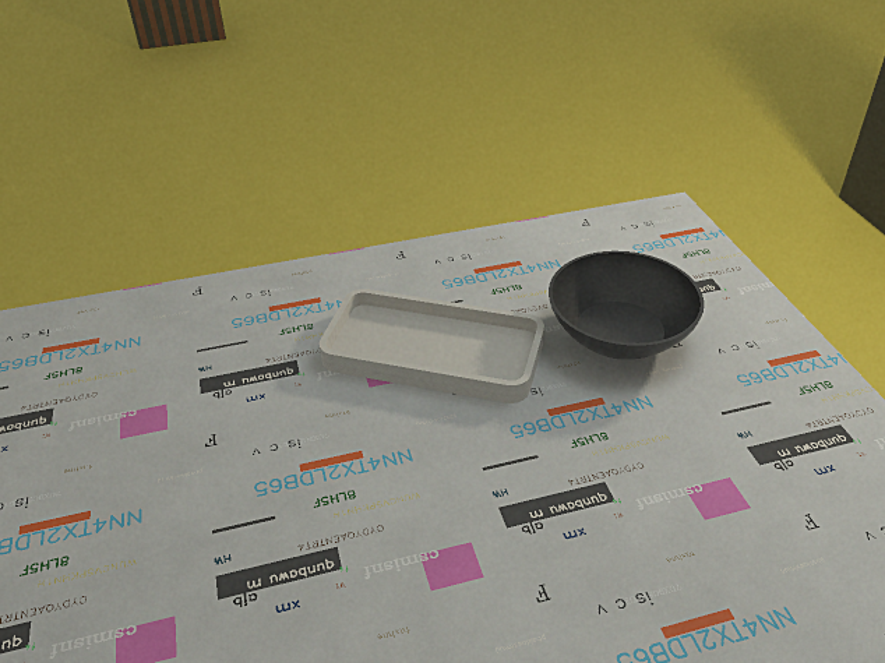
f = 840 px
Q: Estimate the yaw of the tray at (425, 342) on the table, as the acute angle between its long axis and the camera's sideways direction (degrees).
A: 15 deg
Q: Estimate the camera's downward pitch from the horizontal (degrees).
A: 40 deg
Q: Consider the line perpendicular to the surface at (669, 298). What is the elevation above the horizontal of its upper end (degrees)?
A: 37 deg
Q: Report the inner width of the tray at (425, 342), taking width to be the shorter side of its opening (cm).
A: 8.3 cm
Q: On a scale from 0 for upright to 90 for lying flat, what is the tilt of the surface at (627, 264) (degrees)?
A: 24 deg
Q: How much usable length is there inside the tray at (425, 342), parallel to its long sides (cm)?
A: 17.5 cm
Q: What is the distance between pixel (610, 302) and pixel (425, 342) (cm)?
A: 18.1 cm
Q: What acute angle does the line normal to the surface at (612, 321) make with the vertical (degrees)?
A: 0 deg
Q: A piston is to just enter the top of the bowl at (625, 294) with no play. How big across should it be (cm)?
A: 12.8 cm
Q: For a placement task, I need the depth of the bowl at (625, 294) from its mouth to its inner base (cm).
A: 3.8 cm
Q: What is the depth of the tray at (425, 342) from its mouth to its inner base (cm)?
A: 1.5 cm
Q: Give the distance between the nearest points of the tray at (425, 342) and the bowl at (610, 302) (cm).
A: 1.3 cm
